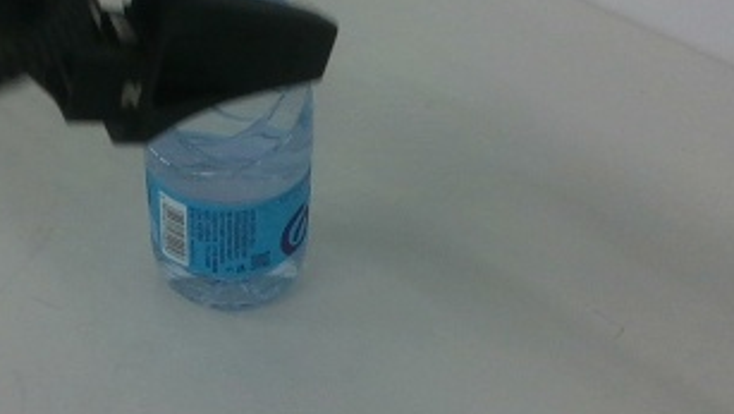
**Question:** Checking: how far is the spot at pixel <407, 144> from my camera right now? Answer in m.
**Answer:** I'd say 0.535 m.

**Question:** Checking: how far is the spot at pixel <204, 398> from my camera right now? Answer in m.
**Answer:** I'd say 0.411 m.

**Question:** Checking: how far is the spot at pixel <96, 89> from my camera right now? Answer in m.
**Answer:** I'd say 0.304 m.

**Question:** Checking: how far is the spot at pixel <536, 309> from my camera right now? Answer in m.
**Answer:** I'd say 0.459 m.

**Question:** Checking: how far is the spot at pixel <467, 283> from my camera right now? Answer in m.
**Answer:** I'd say 0.468 m.

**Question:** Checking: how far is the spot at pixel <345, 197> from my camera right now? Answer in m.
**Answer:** I'd say 0.502 m.

